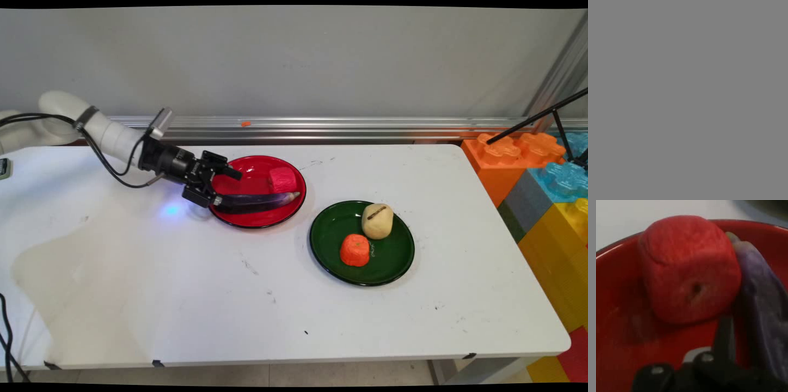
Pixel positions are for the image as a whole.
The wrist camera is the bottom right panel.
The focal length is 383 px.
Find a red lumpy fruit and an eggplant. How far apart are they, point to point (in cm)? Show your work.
Red lumpy fruit: pixel (689, 267), depth ≈ 25.1 cm
Eggplant: pixel (775, 321), depth ≈ 24.7 cm
Difference in the image plane ≈ 6.5 cm
Depth difference = 25.1 - 24.7 = 0.4 cm
Distance = sqrt(difference in the image plane^2 + depth difference^2) = sqrt(6.5^2 + 0.4^2) = 6.5 cm
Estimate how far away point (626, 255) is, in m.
0.30
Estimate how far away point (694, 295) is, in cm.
26.5
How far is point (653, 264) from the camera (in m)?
0.25
